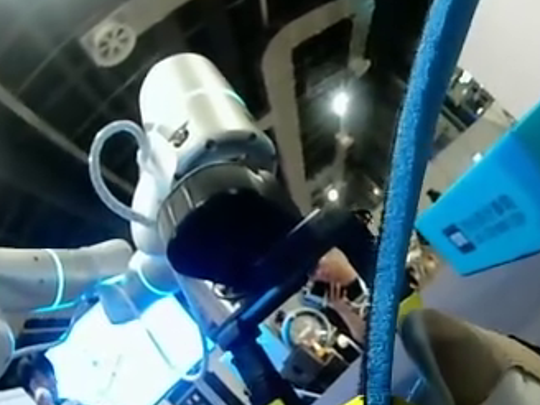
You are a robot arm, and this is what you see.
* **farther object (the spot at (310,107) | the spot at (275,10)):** The spot at (310,107)
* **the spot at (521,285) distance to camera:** 1.0 ft
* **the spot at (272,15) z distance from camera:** 18.8 ft
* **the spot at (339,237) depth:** 0.7 ft
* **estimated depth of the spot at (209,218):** 0.6 ft
